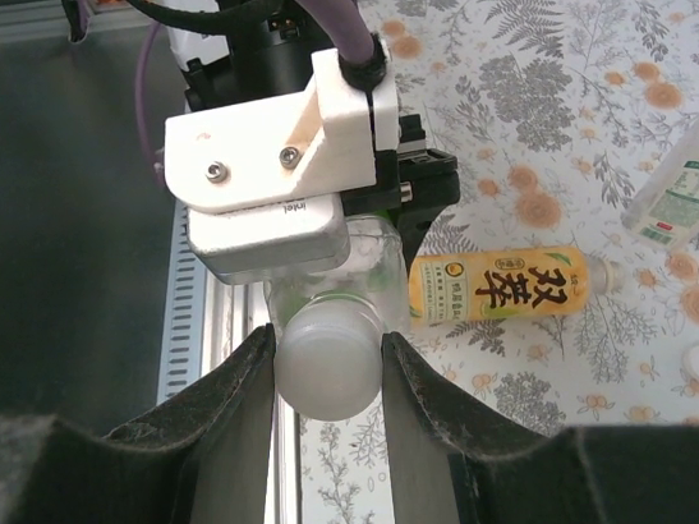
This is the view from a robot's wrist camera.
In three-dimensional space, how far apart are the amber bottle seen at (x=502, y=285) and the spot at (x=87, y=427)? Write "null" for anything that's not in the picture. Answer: About 15.6 inches apart.
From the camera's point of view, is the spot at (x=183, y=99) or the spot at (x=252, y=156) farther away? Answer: I'd go with the spot at (x=183, y=99).
